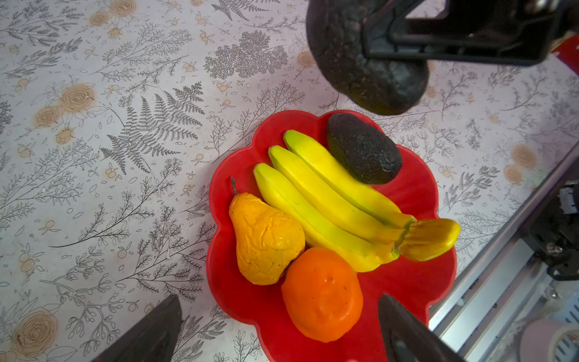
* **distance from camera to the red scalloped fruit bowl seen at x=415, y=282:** 20.2 centimetres
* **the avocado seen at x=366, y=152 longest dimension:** 8.6 centimetres
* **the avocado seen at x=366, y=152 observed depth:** 20.5 centimetres
